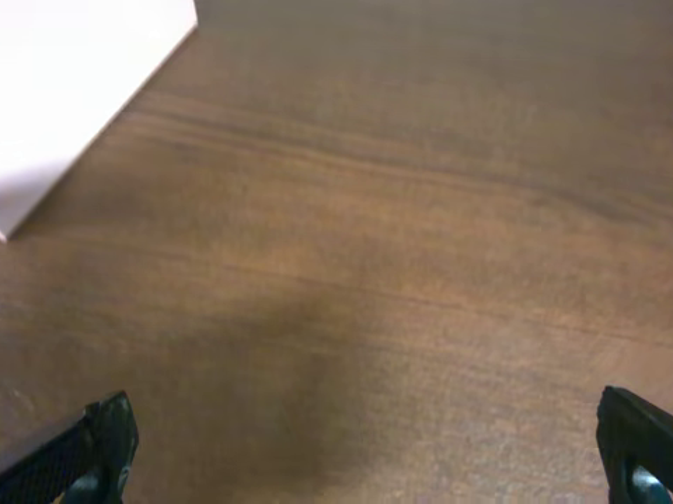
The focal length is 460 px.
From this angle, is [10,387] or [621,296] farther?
[621,296]

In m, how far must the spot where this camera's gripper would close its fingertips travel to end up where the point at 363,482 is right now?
0.095

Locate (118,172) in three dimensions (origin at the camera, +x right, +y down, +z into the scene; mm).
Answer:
(-115, -42, 243)

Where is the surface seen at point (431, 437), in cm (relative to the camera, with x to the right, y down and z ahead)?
(3.8, 7.5, 18.3)

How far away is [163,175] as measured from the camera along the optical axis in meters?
0.244

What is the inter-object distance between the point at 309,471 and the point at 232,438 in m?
0.032

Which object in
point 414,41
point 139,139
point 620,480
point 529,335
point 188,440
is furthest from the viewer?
point 414,41

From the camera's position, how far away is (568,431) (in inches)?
7.37

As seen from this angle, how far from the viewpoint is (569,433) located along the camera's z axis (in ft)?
0.613

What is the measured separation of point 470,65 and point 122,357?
0.281 metres

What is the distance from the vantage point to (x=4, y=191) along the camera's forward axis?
0.207 m

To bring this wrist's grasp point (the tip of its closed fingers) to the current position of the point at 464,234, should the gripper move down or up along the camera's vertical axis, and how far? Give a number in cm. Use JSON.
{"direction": "up", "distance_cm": 4.4}

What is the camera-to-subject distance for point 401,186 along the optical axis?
25.1cm

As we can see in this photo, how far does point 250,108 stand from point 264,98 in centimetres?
1.2

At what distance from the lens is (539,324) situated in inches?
8.37

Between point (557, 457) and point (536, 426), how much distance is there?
1.4 centimetres

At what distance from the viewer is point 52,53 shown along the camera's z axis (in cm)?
20.1

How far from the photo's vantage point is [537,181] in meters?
0.261

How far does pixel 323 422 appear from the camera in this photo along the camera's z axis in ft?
0.603

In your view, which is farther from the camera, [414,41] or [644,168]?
[414,41]

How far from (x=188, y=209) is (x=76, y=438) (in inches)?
6.47

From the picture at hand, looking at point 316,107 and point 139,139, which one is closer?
point 139,139

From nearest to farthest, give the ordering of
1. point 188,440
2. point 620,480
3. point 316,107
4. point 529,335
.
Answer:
point 620,480 → point 188,440 → point 529,335 → point 316,107

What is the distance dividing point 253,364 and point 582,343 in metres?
0.152

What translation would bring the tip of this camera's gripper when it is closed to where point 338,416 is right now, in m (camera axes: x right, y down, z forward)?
(-0.002, 0.032, 0.090)

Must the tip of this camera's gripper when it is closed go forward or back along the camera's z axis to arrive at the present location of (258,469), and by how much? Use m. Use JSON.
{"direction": "forward", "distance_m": 0.078}

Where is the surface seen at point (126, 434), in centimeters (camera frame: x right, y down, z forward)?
(-4.4, 3.8, 9.7)
